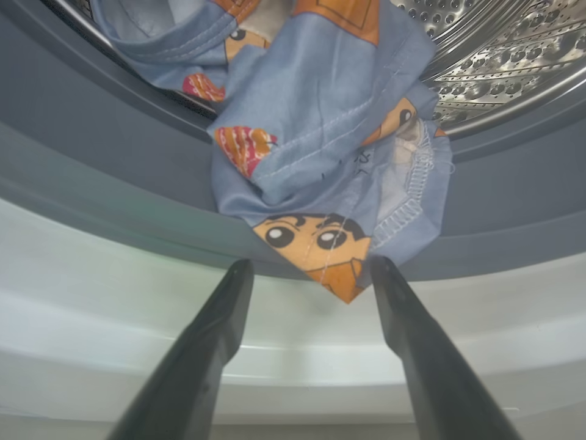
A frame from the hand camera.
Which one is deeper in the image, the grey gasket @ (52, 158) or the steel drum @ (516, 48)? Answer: The steel drum lies farther out.
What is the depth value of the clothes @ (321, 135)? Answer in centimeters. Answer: Somewhere near 10.7 cm.
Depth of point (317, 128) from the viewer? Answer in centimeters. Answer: Its depth is about 10.7 cm.
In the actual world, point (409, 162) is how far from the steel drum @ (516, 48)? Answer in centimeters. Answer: Straight line: 27.9 cm.
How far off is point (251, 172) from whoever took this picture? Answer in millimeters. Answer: Estimated at 105 mm.
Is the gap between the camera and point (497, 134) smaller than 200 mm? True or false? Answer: true
